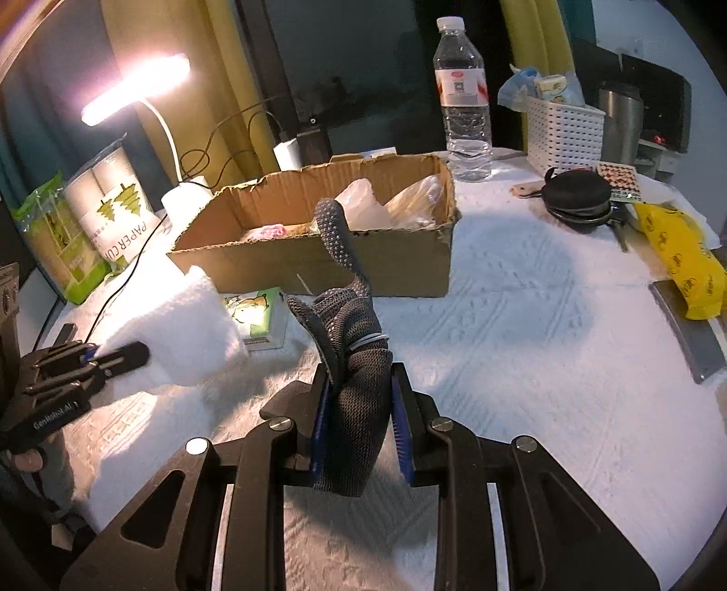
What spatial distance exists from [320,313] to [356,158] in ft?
0.641

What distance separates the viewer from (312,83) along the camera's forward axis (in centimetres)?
62.1

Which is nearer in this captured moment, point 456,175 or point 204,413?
point 204,413

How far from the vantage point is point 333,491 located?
83mm

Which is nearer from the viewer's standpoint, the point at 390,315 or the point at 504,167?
the point at 390,315

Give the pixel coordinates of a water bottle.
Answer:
[461, 99]

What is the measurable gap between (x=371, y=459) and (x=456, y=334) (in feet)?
0.360

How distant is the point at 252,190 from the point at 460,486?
1.098ft

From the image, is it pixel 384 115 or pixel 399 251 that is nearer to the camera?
pixel 399 251

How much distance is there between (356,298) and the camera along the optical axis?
0.135 meters

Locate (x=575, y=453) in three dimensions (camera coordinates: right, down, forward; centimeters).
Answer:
(11.8, 8.6, 10.0)

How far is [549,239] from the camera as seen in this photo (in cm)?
21.8

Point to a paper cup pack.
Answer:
(109, 204)

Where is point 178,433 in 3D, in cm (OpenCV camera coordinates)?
(-13.6, 10.2, 16.0)

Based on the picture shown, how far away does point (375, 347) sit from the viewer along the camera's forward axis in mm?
118

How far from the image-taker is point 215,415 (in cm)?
16.8

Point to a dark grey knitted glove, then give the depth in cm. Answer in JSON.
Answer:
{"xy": [352, 346], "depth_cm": 11.8}

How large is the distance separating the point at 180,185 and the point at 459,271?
0.469 metres

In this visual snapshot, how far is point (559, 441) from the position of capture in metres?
0.109

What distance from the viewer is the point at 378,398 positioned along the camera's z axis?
10.1 centimetres

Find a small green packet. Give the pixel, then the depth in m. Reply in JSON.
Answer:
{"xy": [257, 315], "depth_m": 0.191}
